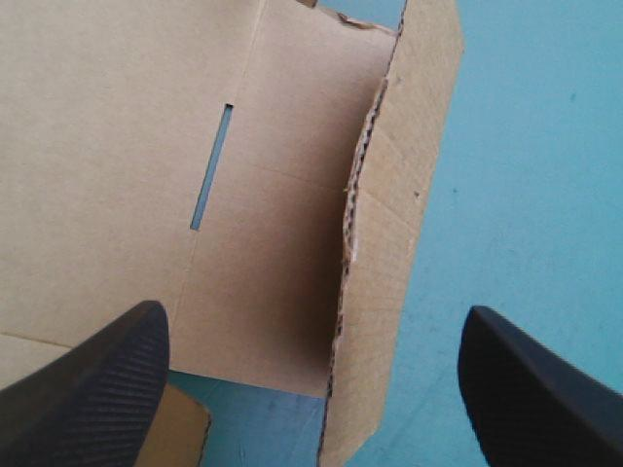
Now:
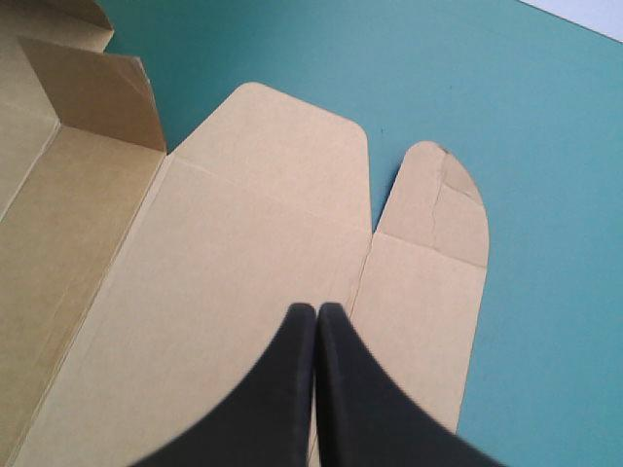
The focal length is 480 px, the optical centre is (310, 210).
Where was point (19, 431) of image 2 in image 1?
out of view
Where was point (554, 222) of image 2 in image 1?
out of view
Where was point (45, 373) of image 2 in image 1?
out of view
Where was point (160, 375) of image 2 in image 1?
out of view
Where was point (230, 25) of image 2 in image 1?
out of view
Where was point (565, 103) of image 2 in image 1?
out of view
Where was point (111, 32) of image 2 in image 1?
out of view
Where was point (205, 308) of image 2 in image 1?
out of view
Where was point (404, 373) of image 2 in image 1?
out of view
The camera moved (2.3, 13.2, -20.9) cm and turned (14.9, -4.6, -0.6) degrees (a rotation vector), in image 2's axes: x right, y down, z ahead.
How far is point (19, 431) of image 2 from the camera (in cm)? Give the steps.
In image 1: out of view, so can't triangulate
Depth by eye ≈ 32.5 cm
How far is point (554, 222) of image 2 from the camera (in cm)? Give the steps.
In image 1: out of view, so can't triangulate
Depth by eye ≈ 42.7 cm
